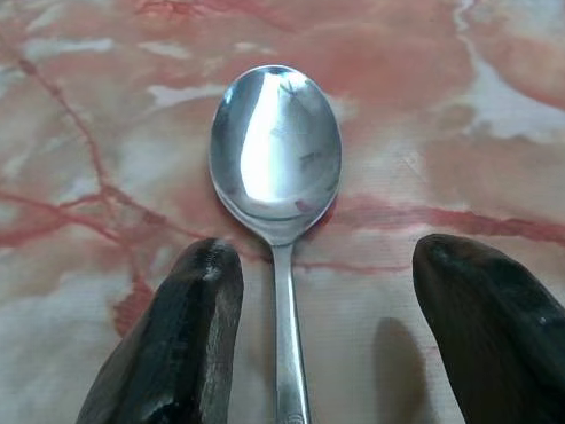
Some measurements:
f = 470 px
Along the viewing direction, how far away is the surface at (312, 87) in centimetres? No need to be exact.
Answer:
15 centimetres
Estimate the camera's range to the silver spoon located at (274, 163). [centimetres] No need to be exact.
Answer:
13 centimetres
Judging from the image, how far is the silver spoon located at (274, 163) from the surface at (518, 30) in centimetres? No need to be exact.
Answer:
13 centimetres
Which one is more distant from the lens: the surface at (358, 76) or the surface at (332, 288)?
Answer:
the surface at (358, 76)
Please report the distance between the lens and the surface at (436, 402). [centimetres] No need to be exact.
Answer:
11 centimetres
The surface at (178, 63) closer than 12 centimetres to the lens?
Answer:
no
